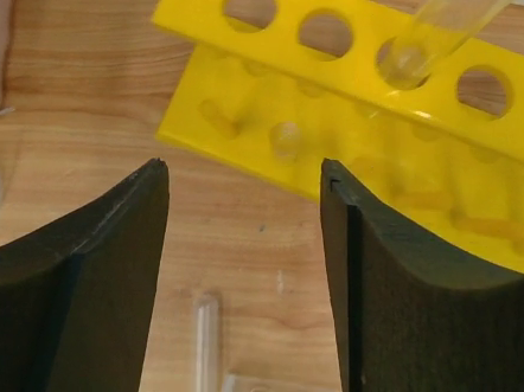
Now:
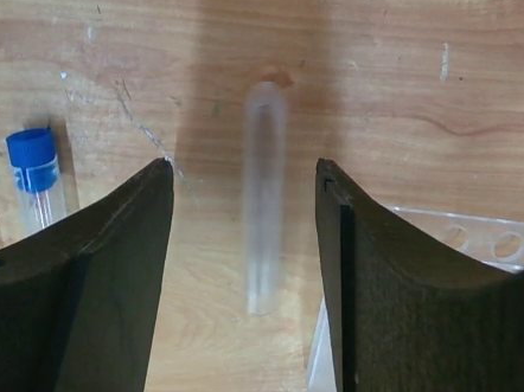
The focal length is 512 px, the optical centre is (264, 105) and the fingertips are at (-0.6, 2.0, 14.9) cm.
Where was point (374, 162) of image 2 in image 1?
[244, 348]
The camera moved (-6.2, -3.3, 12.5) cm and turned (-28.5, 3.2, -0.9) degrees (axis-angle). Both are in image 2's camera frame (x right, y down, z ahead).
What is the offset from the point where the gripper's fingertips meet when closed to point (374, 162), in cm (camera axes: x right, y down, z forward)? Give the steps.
Match in image 1: (244, 348)
Lens distortion: small
With the camera's turn undone = (244, 348) rotated by (28.5, -3.2, 0.9) degrees = (216, 77)
Parallax in x = 216 − 374 = -158 px
Pixels from centre = 216 − 264 = -48 px
Depth = (focal length × move right − pixels from centre × move ahead) ÷ parallax = (512 × (-6.2) − (-48) × 12.5) ÷ (-158) = (-3174.4 − (-600)) ÷ (-158) = -2574.4 ÷ (-158) = 16.3 cm
Right of the camera = (x − centre x) × depth ÷ focal length = (374 − 264) × 16.3 ÷ 512 = 3.5 cm
Down from the camera = (y − centre y) × depth ÷ focal length = (162 − 105) × 16.3 ÷ 512 = 1.8 cm
From the fingertips = (right, down, depth) − fingertips = (3.5, 1.8, 16.3) − (-0.6, 2.0, 14.9) = (4.1, -0.2, 1.4) cm
Would the fingertips close on that exact spot? maybe
